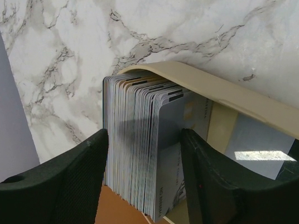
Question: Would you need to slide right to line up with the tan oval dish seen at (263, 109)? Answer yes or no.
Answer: yes

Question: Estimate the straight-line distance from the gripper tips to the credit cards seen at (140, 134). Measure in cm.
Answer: 0.9 centimetres

